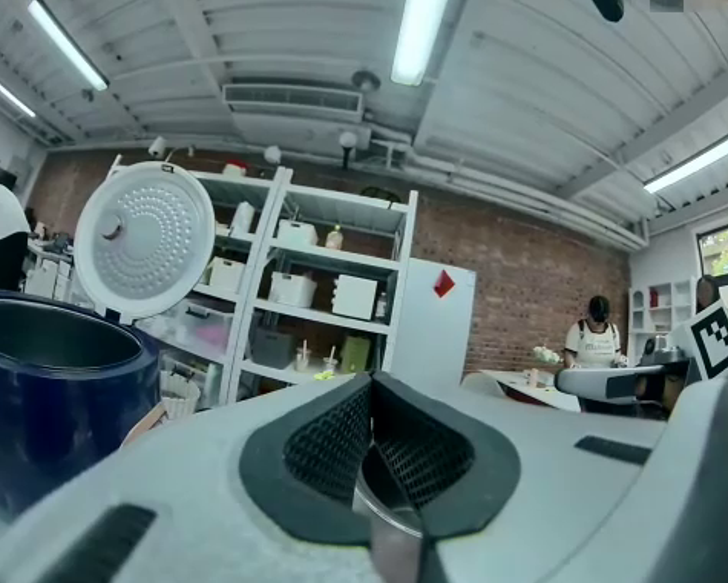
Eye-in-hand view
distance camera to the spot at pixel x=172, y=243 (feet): 1
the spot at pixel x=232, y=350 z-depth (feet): 5
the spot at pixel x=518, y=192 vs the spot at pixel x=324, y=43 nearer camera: spot at pixel x=324, y=43
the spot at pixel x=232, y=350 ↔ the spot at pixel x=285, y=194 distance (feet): 4
